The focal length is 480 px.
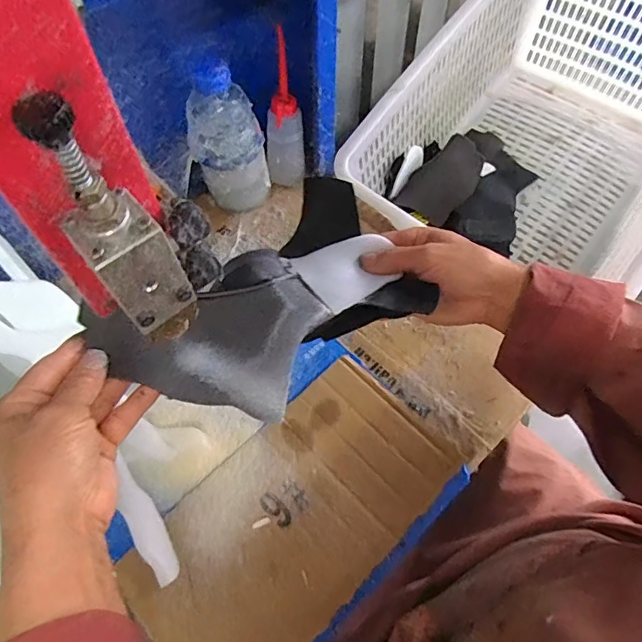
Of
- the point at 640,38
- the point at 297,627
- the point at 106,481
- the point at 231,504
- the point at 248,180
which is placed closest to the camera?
the point at 106,481

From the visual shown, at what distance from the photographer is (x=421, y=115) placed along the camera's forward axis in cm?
75.9

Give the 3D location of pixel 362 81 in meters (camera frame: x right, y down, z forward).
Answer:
(0.072, -0.413, 0.828)

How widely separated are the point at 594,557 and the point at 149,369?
358 mm

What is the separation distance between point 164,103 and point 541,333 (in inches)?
18.13

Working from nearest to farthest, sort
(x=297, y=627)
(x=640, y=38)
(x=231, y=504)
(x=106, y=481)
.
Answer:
(x=106, y=481)
(x=297, y=627)
(x=231, y=504)
(x=640, y=38)

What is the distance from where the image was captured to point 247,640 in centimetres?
38.8

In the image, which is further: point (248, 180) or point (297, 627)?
point (248, 180)

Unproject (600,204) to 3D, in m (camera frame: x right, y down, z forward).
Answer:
(0.475, -0.197, 0.813)

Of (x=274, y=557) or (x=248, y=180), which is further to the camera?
(x=248, y=180)

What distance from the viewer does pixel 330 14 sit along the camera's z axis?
491 millimetres

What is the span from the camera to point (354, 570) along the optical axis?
16.29 inches

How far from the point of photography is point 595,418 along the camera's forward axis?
1.253 feet

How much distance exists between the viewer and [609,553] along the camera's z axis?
354 mm

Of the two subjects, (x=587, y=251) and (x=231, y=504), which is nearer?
(x=231, y=504)

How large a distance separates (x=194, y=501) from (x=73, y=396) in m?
0.202

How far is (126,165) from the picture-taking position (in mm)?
222

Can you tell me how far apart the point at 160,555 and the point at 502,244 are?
2.242ft

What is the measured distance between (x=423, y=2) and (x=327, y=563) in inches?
32.65

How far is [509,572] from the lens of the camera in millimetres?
408

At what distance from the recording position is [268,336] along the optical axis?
0.353 m

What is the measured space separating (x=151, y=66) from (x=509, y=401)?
0.515 metres

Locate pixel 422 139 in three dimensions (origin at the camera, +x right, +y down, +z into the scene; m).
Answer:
(0.169, -0.302, 0.798)
